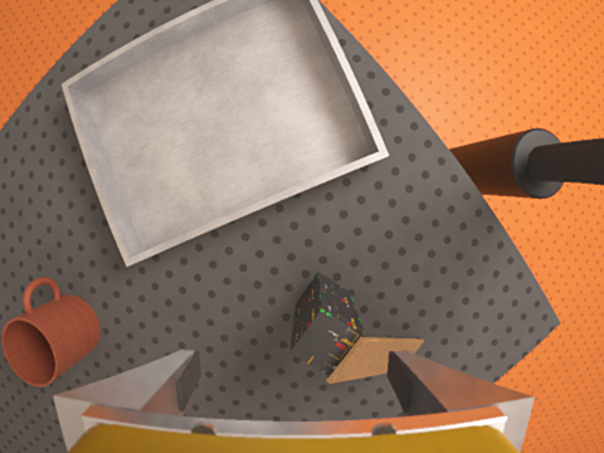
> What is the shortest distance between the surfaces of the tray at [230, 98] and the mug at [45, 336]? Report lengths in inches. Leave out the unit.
4.4
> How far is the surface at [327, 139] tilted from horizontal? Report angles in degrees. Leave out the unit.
0
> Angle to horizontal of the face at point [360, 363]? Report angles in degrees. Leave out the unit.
52
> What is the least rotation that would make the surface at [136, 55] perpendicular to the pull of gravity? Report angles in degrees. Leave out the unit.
89
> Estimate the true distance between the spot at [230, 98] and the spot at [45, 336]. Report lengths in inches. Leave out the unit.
13.9
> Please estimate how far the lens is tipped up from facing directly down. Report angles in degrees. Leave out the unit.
6
